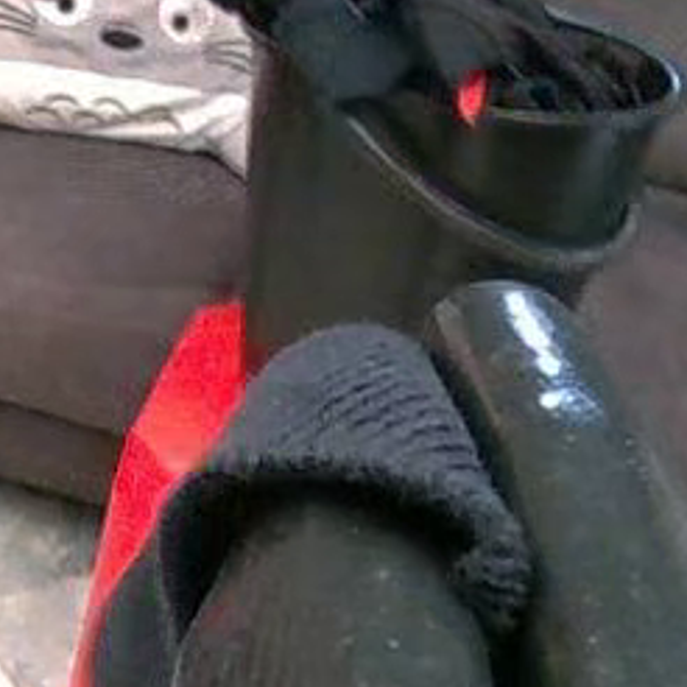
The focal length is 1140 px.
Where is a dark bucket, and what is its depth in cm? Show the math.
Location: (392, 202)
Edge pixels: (251, 201), (641, 181)
Size in pixels = √((641 - 251)² + (201 - 181)²) = 391 px
Actual size ≈ 26.1 cm
Depth = focal length · actual size / size in pixels = 1140 · 26.1 / 391 = 76.1 cm
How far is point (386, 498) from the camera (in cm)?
6.3
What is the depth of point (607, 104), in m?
0.669
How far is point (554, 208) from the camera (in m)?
0.691
